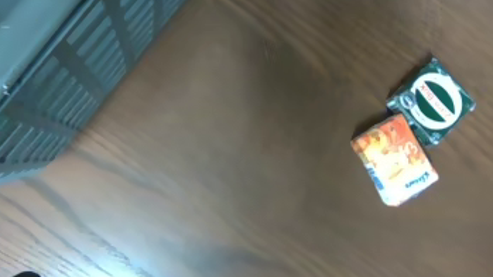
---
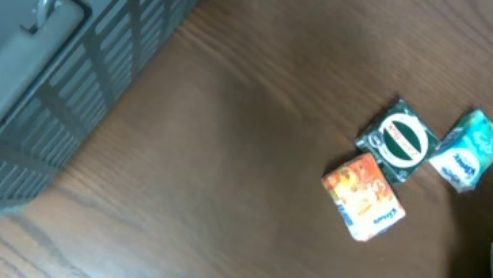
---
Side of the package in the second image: right.
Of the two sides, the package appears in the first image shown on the right.
